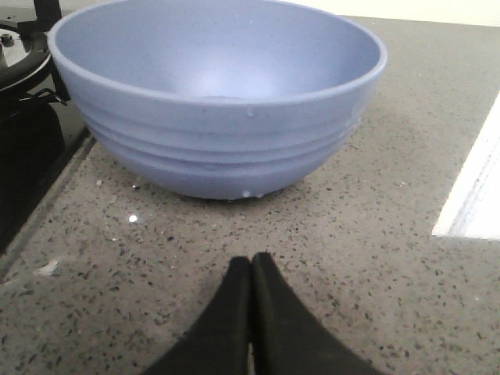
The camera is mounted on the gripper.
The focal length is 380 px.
What horizontal-and-vertical displacement aligns the gripper with the light-blue ridged bowl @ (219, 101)? Round it. Answer: Left by 1 centimetre, then up by 5 centimetres
Would the gripper still be short of the light-blue ridged bowl after advancing 4 centimetres in the direction it points? (Y/N) Answer: N
